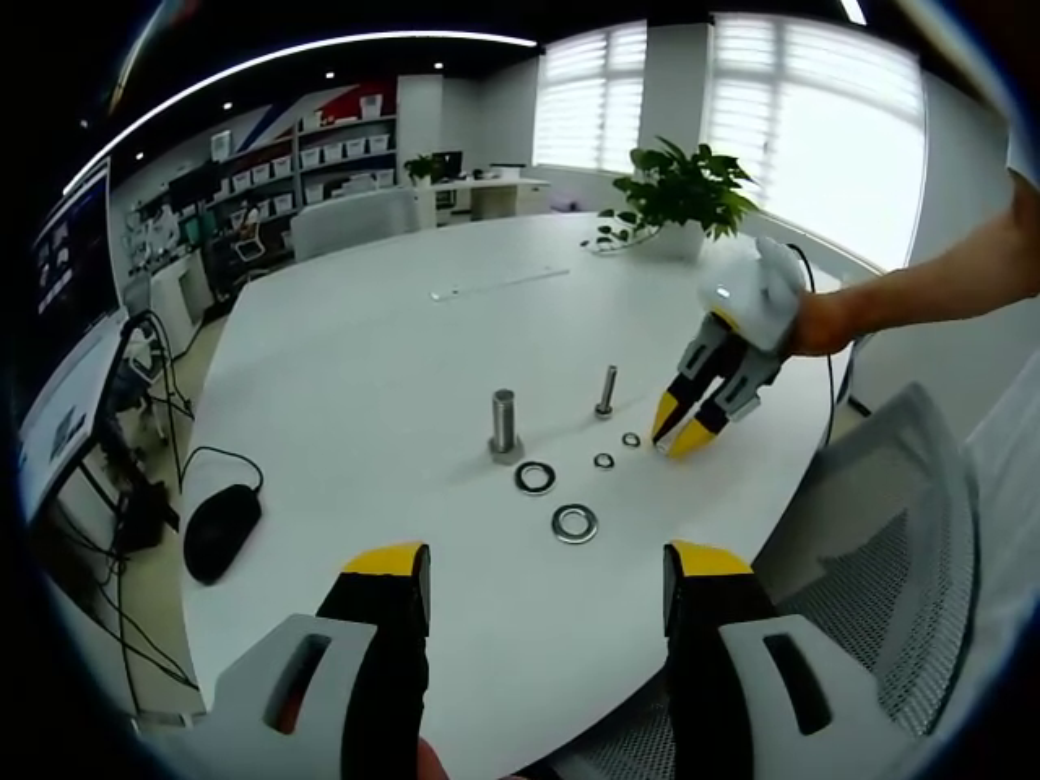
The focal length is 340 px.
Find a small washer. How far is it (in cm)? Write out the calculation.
Pixel: (579, 511)
Edge pixels: (551, 524), (597, 524)
Size in the image = 597 - 551 = 46 px
Actual size: about 3.7 cm
Depth = focal length * actual size / size in the image = 340 * 3.7 / 46 = 27.3 cm
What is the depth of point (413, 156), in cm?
342.4
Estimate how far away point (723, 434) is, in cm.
34.4
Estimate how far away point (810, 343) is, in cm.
22.3
